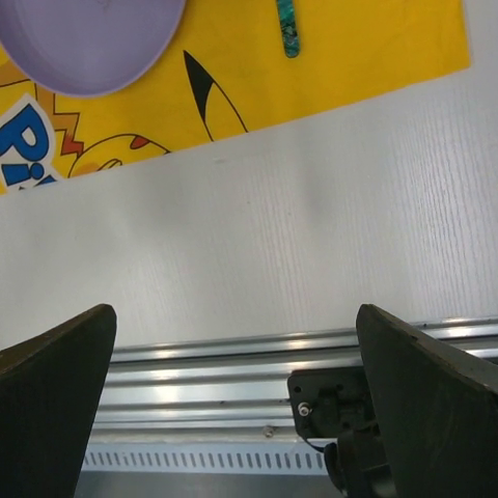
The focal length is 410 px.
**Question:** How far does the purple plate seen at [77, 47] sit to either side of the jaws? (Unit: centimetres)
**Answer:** 15.0 cm left

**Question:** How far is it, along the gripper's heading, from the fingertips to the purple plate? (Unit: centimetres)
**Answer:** 30.4 cm

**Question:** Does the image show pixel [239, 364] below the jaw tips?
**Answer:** yes

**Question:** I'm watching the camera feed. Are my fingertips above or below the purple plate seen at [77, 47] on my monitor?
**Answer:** below

